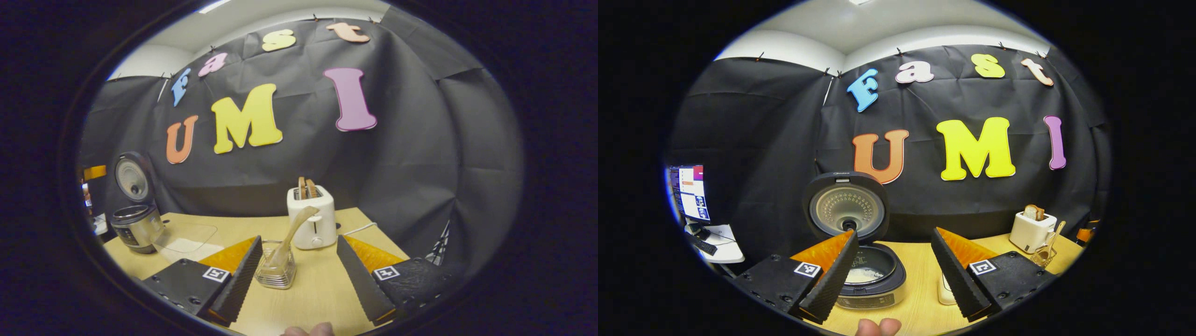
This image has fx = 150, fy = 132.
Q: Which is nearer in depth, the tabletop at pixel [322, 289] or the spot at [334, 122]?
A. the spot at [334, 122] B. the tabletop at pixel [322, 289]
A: B
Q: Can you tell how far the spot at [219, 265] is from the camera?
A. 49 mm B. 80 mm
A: B
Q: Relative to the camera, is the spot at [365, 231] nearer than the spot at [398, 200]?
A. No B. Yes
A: B
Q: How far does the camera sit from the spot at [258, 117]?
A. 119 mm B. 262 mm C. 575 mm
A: C
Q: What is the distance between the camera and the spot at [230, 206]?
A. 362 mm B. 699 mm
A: B
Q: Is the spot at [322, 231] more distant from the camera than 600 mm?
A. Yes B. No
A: B
